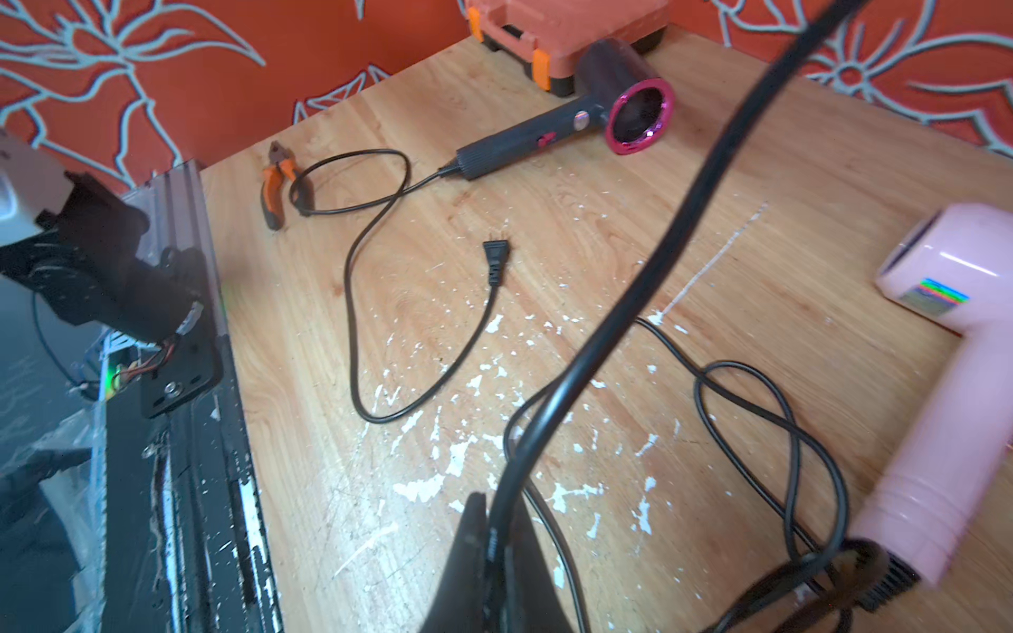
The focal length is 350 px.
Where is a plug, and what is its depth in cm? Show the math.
Location: (497, 249)
Edge pixels: (495, 241), (501, 281)
Size in pixels = √((501 − 495)² + (281 − 241)²) = 40 px
Actual size ≈ 3.9 cm
Depth = focal length × actual size ÷ size in pixels = 350 × 3.9 ÷ 40 = 34.1 cm
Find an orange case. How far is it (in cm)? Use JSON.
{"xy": [546, 31], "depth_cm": 47.2}
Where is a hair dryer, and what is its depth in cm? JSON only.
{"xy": [624, 102], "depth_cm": 36.2}
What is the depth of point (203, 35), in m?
0.482
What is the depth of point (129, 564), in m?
0.270
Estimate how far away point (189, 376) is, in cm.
34.1
